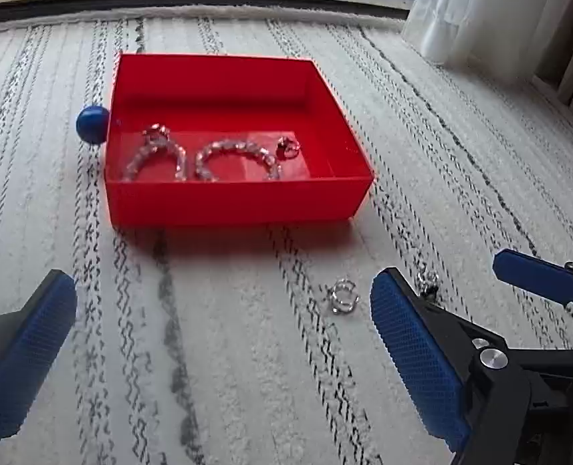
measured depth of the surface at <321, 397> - 25.5 centimeters
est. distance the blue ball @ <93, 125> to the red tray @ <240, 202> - 13.8 centimeters
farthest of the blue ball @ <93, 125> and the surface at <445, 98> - the surface at <445, 98>
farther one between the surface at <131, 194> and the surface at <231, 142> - the surface at <231, 142>
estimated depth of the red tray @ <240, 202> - 29.6 centimeters
